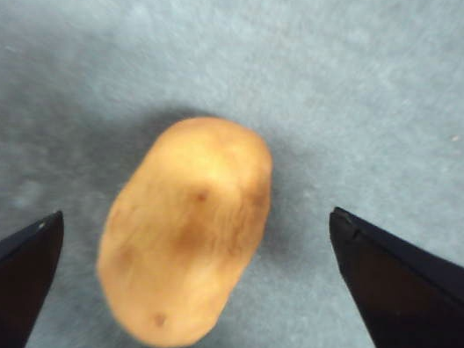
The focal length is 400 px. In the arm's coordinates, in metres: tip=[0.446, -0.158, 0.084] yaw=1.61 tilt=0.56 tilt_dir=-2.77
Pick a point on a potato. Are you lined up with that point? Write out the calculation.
Potato: at (186, 230)
Where the gripper would land: (202, 221)
Gap right in the picture ≈ -0.006 m
Gap up in the picture ≈ -0.004 m
Picture right, in the arm's axes = (cos(yaw), sin(yaw)) = (cos(1.61), sin(1.61)) = (-0.039, 0.999)
Picture up, in the arm's axes = (-sin(yaw), cos(yaw)) = (-0.999, -0.039)
Move = gap right × picture right + gap up × picture up = -0.006 × (-0.039, 0.999) + (-0.004) × (-0.999, -0.039) = (0.004, -0.006) m
Target = tip + move = (0.446, -0.158) + (0.004, -0.006) = (0.450, -0.164) m
Distance to move = √(0.004² + (-0.006)²) = 0.007 m
Lined up (within 0.02 m)? 0.007 < 0.02, so yes
